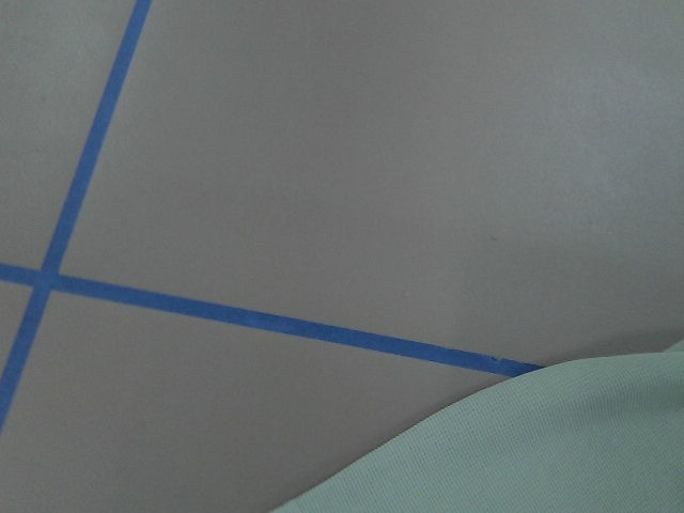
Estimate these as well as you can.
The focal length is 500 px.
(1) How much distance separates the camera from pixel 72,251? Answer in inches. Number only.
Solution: 11.4
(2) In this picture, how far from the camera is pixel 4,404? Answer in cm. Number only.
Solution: 26.6
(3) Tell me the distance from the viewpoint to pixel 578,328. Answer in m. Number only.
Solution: 0.308
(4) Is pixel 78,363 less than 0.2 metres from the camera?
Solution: No
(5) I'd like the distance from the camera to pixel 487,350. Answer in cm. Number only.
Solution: 30.0
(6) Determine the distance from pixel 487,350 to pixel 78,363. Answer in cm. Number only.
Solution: 23.5
